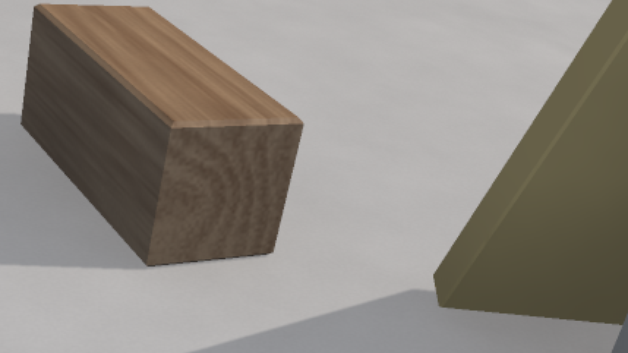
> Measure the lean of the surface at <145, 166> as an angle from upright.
0 deg
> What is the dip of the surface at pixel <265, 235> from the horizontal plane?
90 deg
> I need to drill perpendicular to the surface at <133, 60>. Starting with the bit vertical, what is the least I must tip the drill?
0 deg
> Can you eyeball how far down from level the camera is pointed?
22 deg
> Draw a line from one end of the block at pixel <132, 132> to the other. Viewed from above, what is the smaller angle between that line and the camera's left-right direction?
56 deg
